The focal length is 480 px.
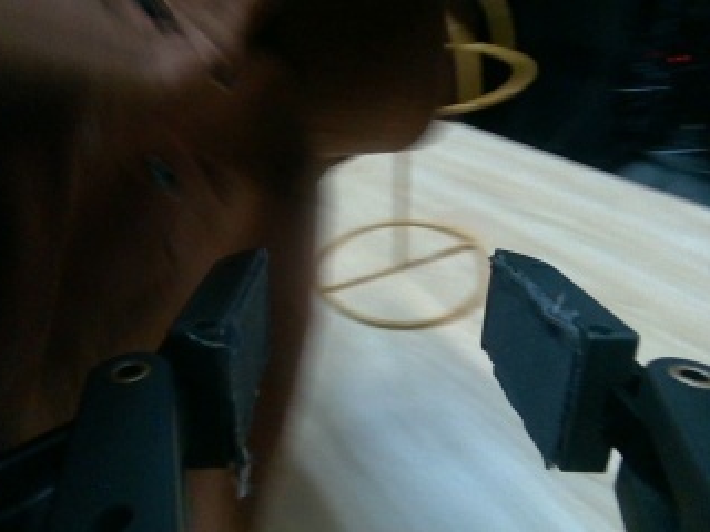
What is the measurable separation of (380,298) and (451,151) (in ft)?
1.04

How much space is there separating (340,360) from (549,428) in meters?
0.30

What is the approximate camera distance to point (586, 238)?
48.2 cm

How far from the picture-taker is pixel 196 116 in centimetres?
13.7

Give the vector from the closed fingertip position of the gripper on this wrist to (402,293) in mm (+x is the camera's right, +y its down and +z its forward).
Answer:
(39, 18, 320)

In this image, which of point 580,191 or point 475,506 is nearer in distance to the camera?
point 475,506

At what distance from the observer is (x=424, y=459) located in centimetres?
30.4

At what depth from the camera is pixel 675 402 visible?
0.210 feet

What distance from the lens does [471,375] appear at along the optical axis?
0.35 metres

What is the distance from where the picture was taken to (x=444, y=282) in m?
0.44

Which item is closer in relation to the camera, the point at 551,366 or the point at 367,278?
the point at 551,366

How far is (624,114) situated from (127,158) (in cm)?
230.1

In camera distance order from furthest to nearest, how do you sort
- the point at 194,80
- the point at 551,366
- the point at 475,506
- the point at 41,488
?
the point at 475,506, the point at 194,80, the point at 551,366, the point at 41,488

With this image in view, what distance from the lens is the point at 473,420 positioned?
326 mm

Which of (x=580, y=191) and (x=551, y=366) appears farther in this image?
(x=580, y=191)

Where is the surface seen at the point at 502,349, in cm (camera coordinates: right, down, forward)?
(2.9, 1.7, 9.8)

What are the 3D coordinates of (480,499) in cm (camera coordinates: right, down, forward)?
(7.2, 13.6, 28.3)

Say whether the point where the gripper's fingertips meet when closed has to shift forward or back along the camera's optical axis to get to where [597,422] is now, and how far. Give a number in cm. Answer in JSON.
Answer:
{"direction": "back", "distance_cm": 3.5}

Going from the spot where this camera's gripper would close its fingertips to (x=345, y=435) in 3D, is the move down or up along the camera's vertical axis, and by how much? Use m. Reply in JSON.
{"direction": "down", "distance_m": 0.106}

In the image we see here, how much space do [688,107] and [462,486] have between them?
2.09 m

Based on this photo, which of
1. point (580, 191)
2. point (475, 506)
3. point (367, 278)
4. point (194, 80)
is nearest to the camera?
point (194, 80)

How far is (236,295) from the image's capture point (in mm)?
83

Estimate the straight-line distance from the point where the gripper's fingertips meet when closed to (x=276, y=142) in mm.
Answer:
69

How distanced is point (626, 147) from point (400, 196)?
1.69 m

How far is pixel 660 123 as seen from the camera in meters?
1.94

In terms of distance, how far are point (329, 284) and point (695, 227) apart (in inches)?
14.16

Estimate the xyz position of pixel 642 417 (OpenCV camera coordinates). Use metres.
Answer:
(0.039, 0.021, 0.068)
